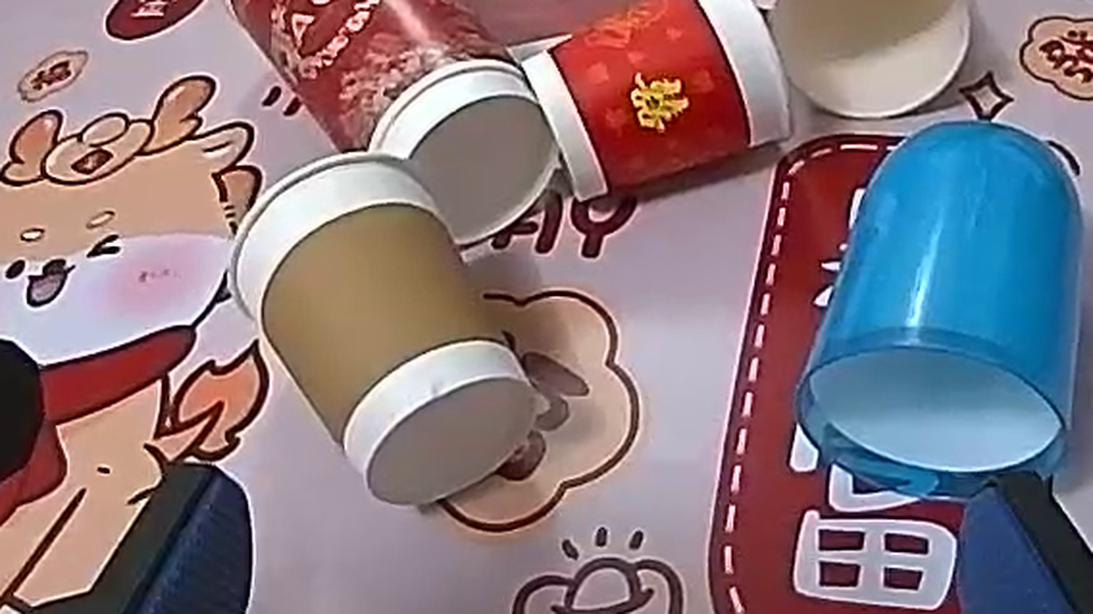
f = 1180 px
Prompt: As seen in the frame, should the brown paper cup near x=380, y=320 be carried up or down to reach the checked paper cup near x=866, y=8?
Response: up

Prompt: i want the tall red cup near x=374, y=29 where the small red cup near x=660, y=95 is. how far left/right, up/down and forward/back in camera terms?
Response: 0.097 m to the right, then 0.024 m down, then 0.011 m back

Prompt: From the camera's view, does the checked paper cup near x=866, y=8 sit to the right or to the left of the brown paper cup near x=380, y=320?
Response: right

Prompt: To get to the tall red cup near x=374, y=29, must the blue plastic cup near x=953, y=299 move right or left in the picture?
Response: left

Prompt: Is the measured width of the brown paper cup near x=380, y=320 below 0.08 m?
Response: yes

